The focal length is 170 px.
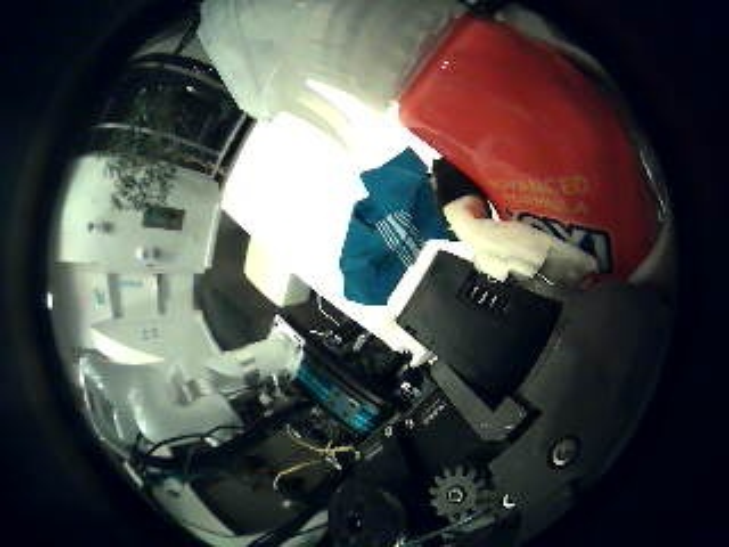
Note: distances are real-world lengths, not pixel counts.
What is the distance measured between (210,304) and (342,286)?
3.560 m

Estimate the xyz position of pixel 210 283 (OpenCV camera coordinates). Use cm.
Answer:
(-281.6, 26.4, 259.4)

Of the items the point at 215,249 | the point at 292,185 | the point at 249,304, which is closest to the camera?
the point at 292,185

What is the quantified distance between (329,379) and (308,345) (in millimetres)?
108

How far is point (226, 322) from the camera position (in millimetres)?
2223

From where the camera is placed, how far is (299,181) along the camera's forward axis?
56.1 centimetres

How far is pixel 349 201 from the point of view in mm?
461

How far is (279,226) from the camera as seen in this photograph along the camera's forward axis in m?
0.598

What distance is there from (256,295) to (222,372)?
1.808 metres

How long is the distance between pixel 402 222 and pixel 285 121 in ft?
2.890

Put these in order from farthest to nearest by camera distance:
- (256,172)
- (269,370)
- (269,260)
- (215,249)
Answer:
1. (215,249)
2. (269,260)
3. (256,172)
4. (269,370)

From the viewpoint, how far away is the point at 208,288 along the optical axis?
2661 mm

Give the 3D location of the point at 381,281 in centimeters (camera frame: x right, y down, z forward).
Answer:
(4.6, 2.7, 39.0)

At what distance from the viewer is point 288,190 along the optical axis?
58.7cm

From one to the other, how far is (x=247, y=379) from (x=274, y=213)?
56.9cm

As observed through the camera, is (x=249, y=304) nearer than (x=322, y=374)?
No

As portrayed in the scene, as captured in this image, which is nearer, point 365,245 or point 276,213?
point 365,245

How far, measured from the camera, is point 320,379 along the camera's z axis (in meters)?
0.422

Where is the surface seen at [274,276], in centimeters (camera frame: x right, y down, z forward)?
(-60.2, 5.0, 113.3)

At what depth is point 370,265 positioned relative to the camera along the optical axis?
0.342m

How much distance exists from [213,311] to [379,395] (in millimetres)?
3533

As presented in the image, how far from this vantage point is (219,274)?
238.5 cm

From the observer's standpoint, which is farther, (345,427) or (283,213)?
(283,213)
